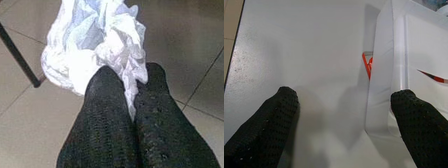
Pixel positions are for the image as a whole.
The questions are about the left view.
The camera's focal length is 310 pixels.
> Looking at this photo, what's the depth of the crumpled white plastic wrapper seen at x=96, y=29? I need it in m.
Roughly 0.119 meters from the viewpoint.
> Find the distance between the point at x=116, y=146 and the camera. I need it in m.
It's about 0.062 meters away.
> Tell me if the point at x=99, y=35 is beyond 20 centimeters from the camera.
no
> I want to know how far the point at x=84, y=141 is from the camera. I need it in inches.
I'd say 2.5 inches.
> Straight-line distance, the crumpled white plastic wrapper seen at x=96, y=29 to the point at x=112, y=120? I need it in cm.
Around 6.1 centimeters.
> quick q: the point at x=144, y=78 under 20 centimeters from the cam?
yes
